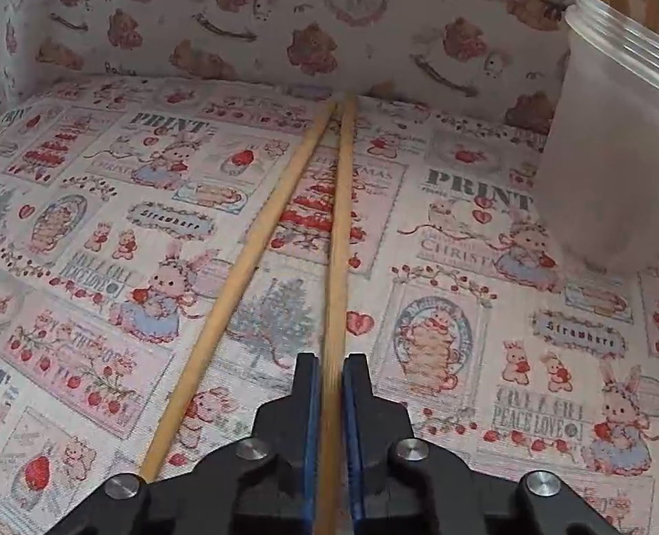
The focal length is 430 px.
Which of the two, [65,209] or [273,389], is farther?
[65,209]

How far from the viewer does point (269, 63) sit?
23.4cm

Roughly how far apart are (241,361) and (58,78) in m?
0.296

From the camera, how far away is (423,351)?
5.49 inches

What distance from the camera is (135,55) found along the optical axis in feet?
0.804

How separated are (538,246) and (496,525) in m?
0.136

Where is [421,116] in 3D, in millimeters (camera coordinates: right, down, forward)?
(52, -85, 225)

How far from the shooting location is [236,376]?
13.2 centimetres

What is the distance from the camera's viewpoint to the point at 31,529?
9.1cm

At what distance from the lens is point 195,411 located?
12.4cm

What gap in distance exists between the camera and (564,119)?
152 millimetres

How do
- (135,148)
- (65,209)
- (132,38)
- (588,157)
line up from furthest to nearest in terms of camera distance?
1. (132,38)
2. (135,148)
3. (65,209)
4. (588,157)

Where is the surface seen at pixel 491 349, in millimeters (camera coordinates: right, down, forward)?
(57, 29, 139)

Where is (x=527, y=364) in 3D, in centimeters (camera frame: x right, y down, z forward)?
(7.0, 3.5, 13.5)

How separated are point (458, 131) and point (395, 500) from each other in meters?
0.200

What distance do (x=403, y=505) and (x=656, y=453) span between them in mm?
116

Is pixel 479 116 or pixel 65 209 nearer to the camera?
pixel 65 209

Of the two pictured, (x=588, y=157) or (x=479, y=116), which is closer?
(x=588, y=157)

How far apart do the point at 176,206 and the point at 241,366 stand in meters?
0.085

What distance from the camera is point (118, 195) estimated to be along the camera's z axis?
18.5 centimetres

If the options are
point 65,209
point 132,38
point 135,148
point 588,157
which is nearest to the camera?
point 588,157

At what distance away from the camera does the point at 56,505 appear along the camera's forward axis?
9.9 centimetres

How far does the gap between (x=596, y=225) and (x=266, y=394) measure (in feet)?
0.484
